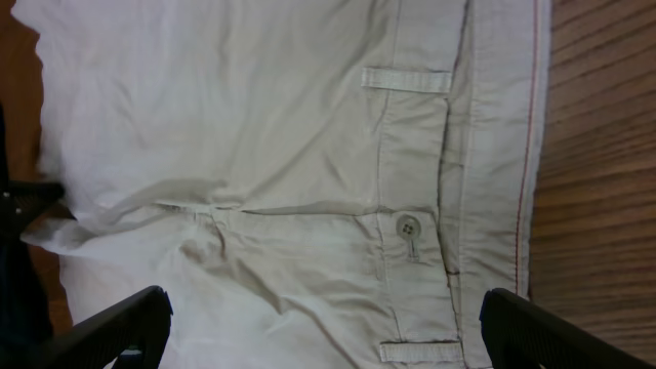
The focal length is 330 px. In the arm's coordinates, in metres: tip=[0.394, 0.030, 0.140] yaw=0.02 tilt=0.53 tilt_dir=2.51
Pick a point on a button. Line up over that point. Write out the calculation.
Button: pixel (409, 228)
Going straight down, the gripper lands at: (418, 211)
Gap right in the image ≈ -0.005 m
Gap up in the image ≈ -0.012 m
Image right, in the arm's axes = (cos(yaw), sin(yaw)) = (cos(0.02), sin(0.02)) = (1.000, 0.020)
Image up, in the arm's axes = (-sin(yaw), cos(yaw)) = (-0.020, 1.000)
Move = gap right × image right + gap up × image up = -0.005 × (1.000, 0.020) + (-0.012) × (-0.020, 1.000) = (-0.005, -0.012) m
Goal = tip + move = (0.394, 0.030) + (-0.005, -0.012) = (0.389, 0.018) m
Distance to move = √((-0.005)² + (-0.012)²) = 0.013 m
Lined up before the move (within 0.02 m)? 0.013 < 0.02, so yes
